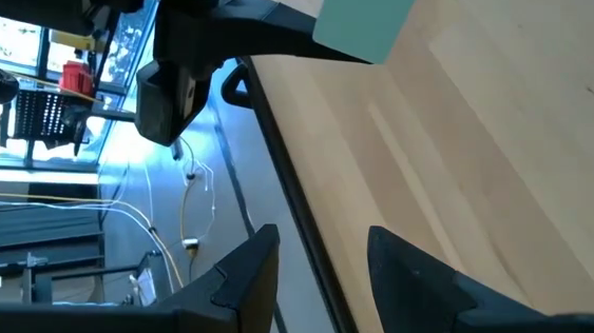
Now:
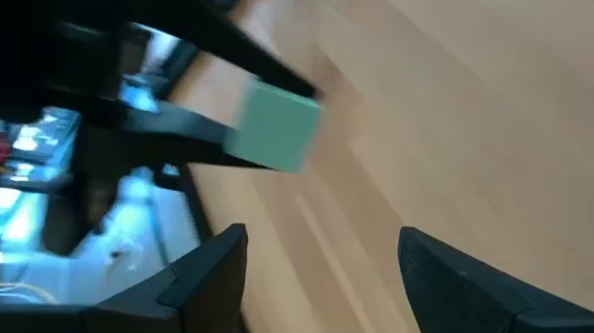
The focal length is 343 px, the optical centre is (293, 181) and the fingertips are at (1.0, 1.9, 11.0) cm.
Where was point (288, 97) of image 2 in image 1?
out of view
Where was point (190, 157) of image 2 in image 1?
[274, 48]
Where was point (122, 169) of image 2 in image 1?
[210, 59]
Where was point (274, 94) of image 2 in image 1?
out of view
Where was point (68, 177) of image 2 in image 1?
[157, 67]
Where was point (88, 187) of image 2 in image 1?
[178, 77]
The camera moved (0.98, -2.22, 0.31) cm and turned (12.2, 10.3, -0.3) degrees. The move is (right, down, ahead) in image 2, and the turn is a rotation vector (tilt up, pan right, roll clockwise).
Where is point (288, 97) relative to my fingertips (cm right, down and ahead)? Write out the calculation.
In image 1: out of view, so can't triangulate
Depth by eye ≈ 14.8 cm
Right of the camera = (x − centre x) × depth ÷ focal length = (288 − 293) × 14.8 ÷ 343 = -0.2 cm
Down from the camera = (y − centre y) × depth ÷ focal length = (97 − 181) × 14.8 ÷ 343 = -3.6 cm
Offset = (right, down, depth) − fingertips = (-0.2, -3.6, 14.8) − (1.0, 1.9, 11.0) = (-1.2, -5.5, 3.8) cm
Between the fingers? no
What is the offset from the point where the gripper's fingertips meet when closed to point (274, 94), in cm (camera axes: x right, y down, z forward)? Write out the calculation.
In image 1: out of view, so can't triangulate
Depth by eye ≈ 14.7 cm
Right of the camera = (x − centre x) × depth ÷ focal length = (274 − 293) × 14.7 ÷ 343 = -0.8 cm
Down from the camera = (y − centre y) × depth ÷ focal length = (94 − 181) × 14.7 ÷ 343 = -3.7 cm
Offset = (right, down, depth) − fingertips = (-0.8, -3.7, 14.7) − (1.0, 1.9, 11.0) = (-1.8, -5.6, 3.7) cm
Between the fingers? no
